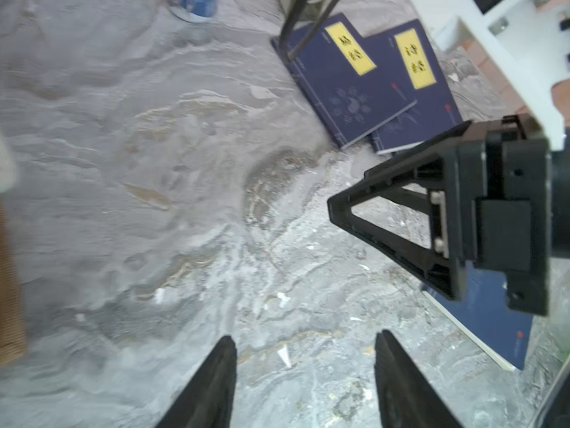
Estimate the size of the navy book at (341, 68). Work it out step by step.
Real size ≈ 16.2 cm
Endpoints: (318, 33), (380, 126)
Apparent size = √((380 − 318)² + (126 − 33)²) = 112 px
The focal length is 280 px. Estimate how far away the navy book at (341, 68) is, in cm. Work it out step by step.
Distance from the camera = focal length × real size / apparent size = 280 × 16.2 / 112 = 40.5 cm
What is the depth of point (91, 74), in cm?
31.9
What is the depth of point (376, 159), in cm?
39.3
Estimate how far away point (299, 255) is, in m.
0.313
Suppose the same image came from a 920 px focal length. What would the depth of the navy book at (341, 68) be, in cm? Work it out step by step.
Distance from the camera = focal length × real size / apparent size = 920 × 16.2 / 112 = 133.1 cm
